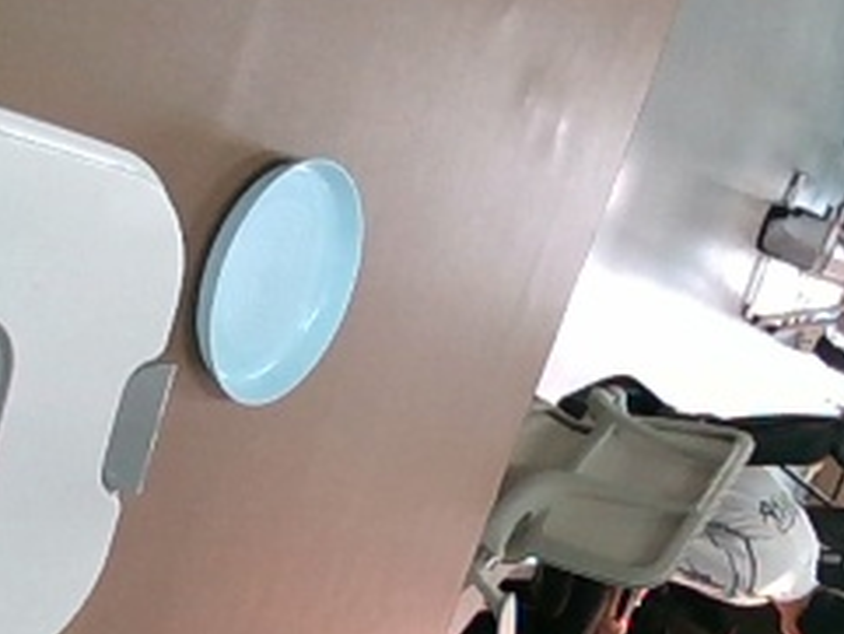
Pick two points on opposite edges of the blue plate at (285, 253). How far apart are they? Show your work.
True span ≈ 17.9 cm
Edges: (245, 399), (312, 163)
Span in pixels = sqrt((312 - 245)^2 + (399 - 163)^2) = 245 px
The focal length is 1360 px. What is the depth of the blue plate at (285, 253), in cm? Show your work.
Distance = focal length * true span / span in pixels = 1360 * 17.9 / 245 = 99.4 cm
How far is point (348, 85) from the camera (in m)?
0.992
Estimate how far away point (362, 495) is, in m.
1.301
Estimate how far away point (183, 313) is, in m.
0.919
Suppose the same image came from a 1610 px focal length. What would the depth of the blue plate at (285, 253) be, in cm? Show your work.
Distance = focal length * true span / span in pixels = 1610 * 17.9 / 245 = 117.6 cm
